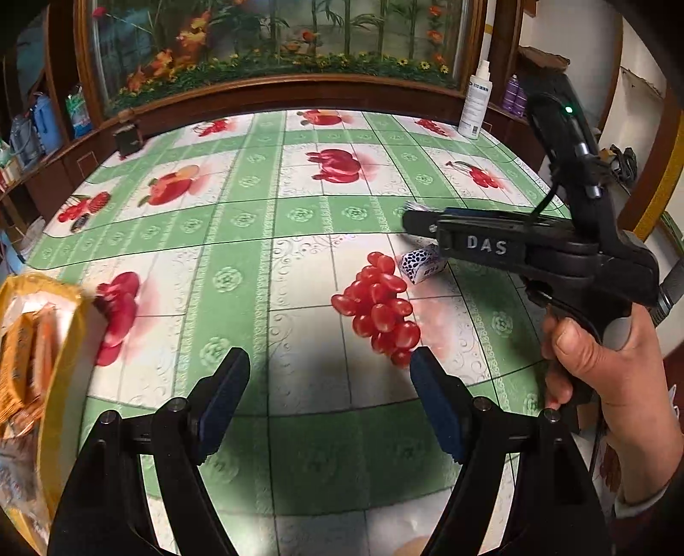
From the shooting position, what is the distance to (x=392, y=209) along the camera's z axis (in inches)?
9.52

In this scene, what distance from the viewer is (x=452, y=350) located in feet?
0.51

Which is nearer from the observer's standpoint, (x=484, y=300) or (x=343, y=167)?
(x=484, y=300)

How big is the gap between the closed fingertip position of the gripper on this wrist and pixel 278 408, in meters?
0.04

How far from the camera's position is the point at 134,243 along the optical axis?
20.6cm

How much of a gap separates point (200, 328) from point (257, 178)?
0.18m

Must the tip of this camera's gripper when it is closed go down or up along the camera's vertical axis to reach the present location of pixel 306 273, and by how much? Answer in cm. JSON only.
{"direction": "up", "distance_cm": 4.0}

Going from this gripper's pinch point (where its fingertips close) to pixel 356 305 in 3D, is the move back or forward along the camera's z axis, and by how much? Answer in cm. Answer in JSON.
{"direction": "forward", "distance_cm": 4.3}

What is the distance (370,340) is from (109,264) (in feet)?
0.80

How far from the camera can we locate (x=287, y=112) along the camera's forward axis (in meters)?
0.42

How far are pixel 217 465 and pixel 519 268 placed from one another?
7.03 inches

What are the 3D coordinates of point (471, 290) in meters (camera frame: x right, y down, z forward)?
(0.112, 0.007, 0.185)

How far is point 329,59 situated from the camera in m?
0.83

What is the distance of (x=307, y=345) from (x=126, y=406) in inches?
5.14

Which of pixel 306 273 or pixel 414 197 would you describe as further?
pixel 414 197

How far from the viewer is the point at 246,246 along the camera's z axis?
20.4 centimetres

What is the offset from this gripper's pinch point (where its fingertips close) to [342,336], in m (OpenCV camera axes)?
(0.009, -0.001, 0.029)

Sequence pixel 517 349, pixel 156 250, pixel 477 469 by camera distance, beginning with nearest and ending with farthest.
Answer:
pixel 477 469
pixel 517 349
pixel 156 250

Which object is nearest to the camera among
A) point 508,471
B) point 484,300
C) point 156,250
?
point 508,471

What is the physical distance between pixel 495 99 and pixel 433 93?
418mm

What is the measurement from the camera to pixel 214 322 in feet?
0.53

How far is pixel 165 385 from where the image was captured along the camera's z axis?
0.432 feet

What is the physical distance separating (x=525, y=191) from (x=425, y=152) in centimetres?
17.1

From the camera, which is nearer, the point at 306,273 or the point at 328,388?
the point at 328,388

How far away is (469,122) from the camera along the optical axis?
392mm

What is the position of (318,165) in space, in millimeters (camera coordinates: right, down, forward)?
(-13, -135, 290)

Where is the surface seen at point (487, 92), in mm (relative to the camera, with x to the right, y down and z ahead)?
(295, -350, 328)
